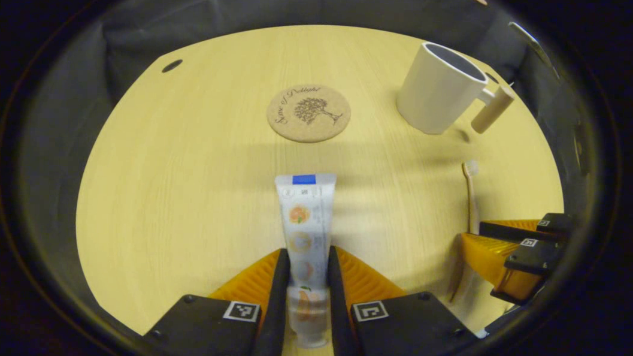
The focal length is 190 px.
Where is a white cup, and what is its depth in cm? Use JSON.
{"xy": [444, 83], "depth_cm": 12.3}
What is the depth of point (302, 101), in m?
0.20
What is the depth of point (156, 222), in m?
0.15
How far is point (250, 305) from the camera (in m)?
0.07
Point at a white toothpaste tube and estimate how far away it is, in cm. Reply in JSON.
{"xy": [306, 190], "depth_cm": 12.1}
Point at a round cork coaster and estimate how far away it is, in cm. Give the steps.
Pixel: (309, 108)
Edge pixels: (267, 113), (350, 113)
Size in the image = 350 - 267 = 83 px
Physical size ~ 9.0 cm
Distance from the camera = focal length * physical size / size in the image = 190 * 9.0 / 83 = 20.6 cm
